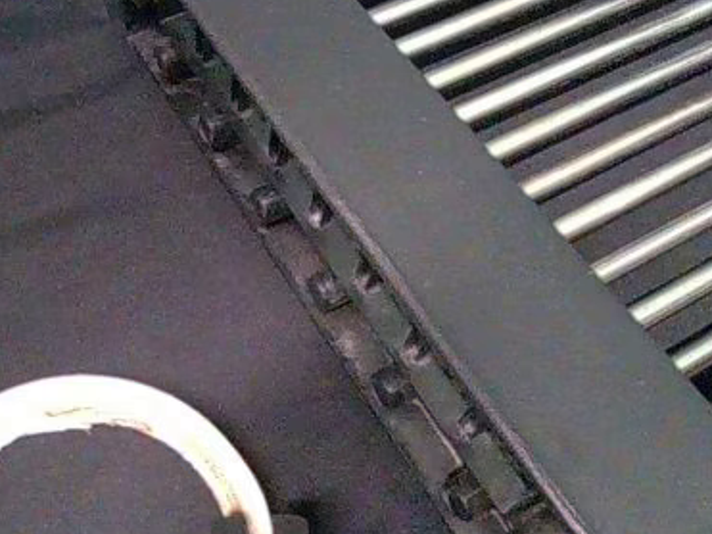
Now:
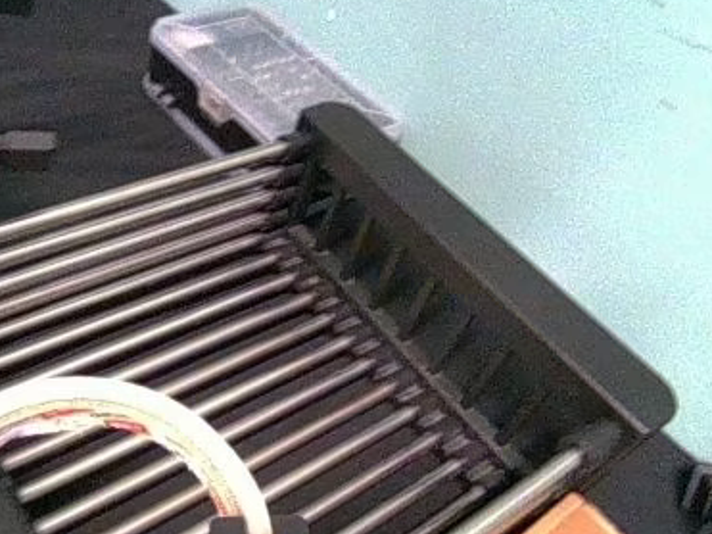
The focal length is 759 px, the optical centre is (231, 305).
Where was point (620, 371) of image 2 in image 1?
out of view
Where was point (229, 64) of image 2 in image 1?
out of view
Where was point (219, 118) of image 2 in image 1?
out of view
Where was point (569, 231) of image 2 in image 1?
out of view
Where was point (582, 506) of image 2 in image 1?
out of view
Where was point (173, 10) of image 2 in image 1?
out of view
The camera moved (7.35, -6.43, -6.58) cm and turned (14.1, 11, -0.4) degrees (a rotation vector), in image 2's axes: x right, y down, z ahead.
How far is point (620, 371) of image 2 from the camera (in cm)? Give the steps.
Match in image 1: out of view, so can't triangulate
Estimated depth ≈ 29.4 cm
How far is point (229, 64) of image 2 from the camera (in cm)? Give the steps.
Match in image 1: out of view, so can't triangulate
Estimated depth ≈ 46.6 cm
